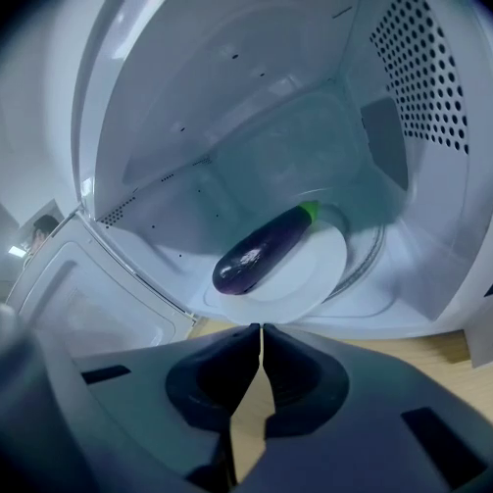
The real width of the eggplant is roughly 4.3cm.
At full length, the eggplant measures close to 15.6cm.
